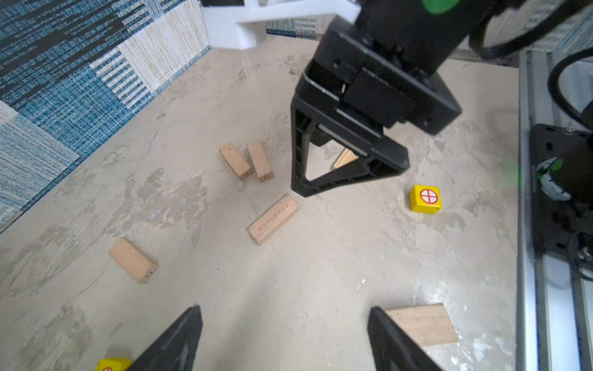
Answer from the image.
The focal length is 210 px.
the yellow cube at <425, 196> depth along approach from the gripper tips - 16.7cm
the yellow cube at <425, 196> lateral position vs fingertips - 18.5cm right
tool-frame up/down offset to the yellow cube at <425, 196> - 5.2cm down
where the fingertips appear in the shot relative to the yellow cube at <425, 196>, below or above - below
